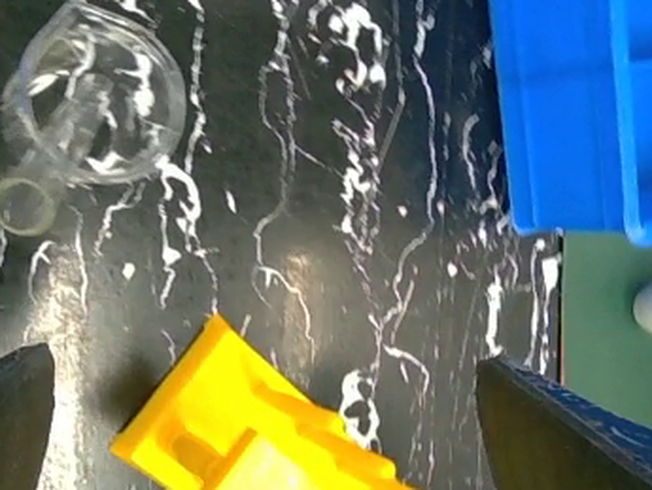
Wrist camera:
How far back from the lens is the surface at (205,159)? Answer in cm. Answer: The depth is 34.5 centimeters.
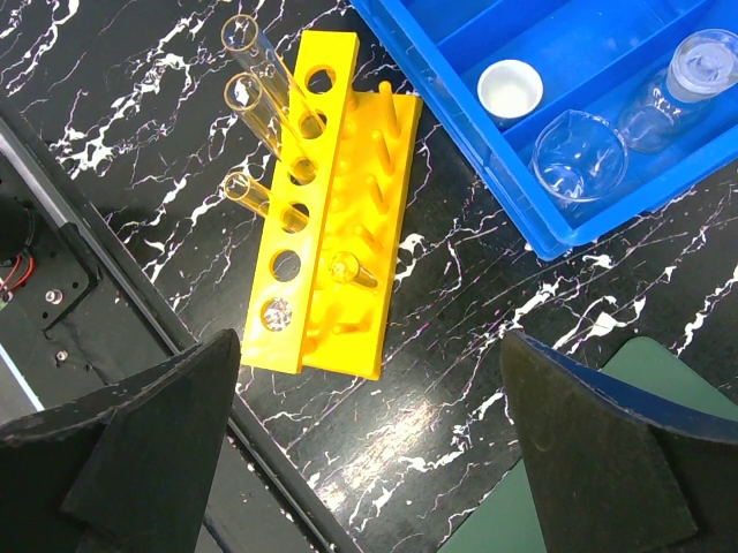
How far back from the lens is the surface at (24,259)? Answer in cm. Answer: The depth is 41.8 centimeters.
